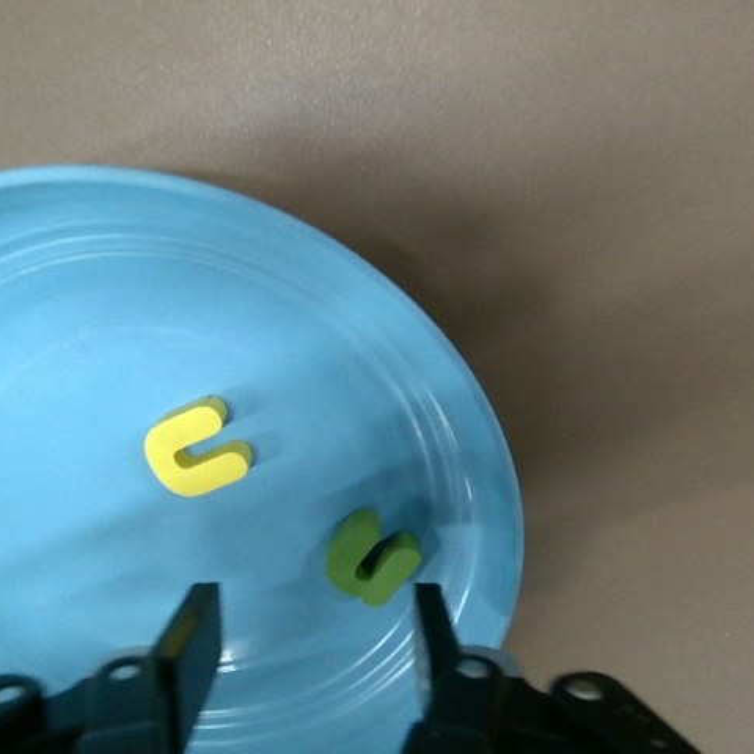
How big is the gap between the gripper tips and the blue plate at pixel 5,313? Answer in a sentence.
Distance from the claw tips to the blue plate at pixel 5,313 is estimated at 111 millimetres.
